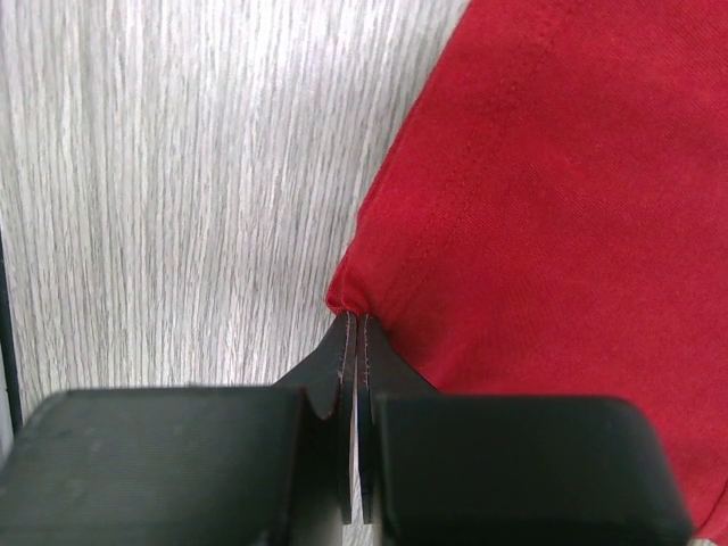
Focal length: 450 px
* **farther item, pixel (274, 226) vs pixel (366, 377):** pixel (274, 226)
* **pixel (273, 296) or pixel (494, 98) in front:** pixel (494, 98)
* **pixel (556, 132) z distance from camera (centimeters):** 13.0
